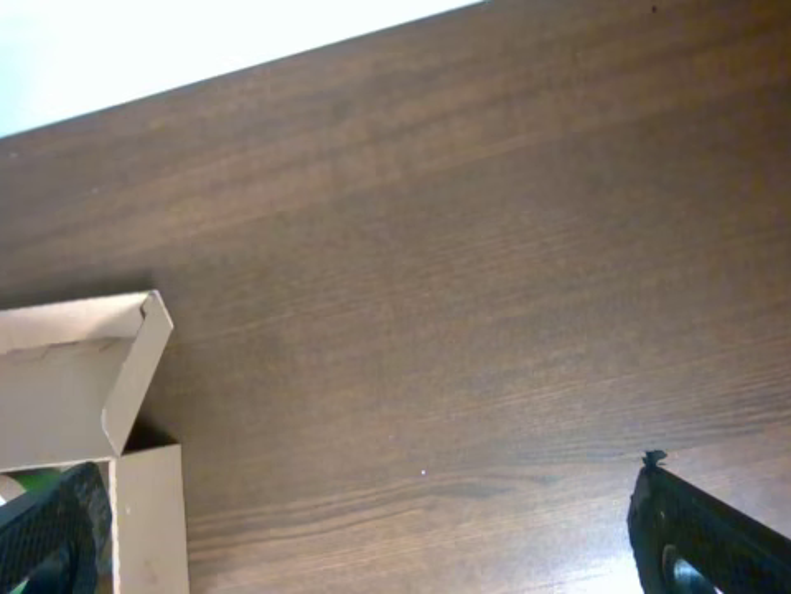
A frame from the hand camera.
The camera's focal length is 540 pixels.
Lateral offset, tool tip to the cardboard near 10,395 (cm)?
29.1 to the left

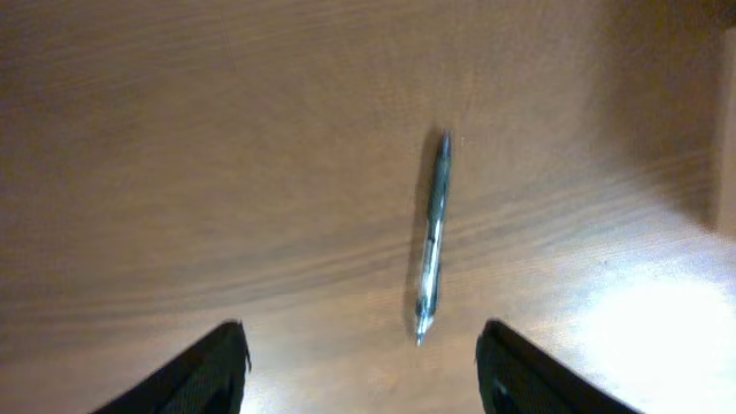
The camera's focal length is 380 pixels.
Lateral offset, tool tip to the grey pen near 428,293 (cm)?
4.1 to the right

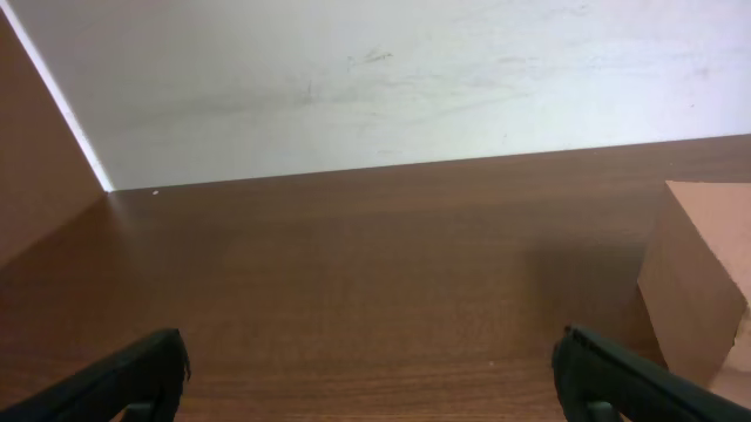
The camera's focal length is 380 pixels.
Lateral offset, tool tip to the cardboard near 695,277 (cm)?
19.6 to the right

